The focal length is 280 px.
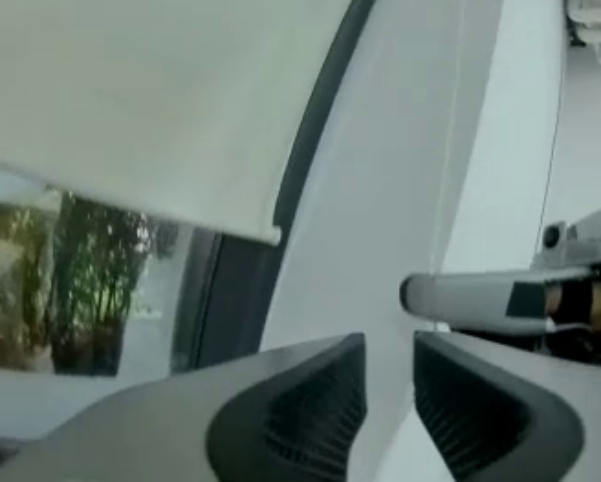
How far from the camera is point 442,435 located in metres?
0.08

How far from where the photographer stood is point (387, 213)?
274mm

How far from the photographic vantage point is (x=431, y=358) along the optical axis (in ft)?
0.30

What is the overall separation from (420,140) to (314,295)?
22.1 cm

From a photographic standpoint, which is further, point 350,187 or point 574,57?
point 574,57

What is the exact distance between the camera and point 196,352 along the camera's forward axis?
50.9 centimetres

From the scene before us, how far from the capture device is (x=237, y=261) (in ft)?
1.42

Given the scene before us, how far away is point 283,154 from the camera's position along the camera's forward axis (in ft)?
1.22

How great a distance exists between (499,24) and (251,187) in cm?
35.3

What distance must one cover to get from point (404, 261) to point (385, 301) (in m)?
0.04

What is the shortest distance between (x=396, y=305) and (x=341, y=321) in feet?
0.25

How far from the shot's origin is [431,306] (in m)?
0.13

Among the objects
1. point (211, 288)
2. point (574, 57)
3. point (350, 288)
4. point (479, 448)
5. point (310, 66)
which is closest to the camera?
point (479, 448)

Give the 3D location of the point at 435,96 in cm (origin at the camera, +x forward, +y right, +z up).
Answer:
(24.2, 13.6, 15.4)

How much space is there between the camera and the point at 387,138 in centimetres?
28.7

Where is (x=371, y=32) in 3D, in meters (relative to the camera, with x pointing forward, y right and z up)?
(0.343, 0.089, 0.319)

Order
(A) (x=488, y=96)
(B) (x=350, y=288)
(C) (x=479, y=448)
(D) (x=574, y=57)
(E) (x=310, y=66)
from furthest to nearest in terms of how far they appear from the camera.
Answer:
(D) (x=574, y=57) → (E) (x=310, y=66) → (B) (x=350, y=288) → (A) (x=488, y=96) → (C) (x=479, y=448)

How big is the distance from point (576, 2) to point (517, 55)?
5.196ft

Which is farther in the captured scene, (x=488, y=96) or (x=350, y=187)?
(x=350, y=187)

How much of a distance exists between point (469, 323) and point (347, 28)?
0.43m

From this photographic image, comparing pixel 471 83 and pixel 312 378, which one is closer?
pixel 312 378

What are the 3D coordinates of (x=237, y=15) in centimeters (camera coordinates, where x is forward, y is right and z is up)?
(27.8, -9.3, 26.1)

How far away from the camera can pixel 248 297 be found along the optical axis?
40.3cm
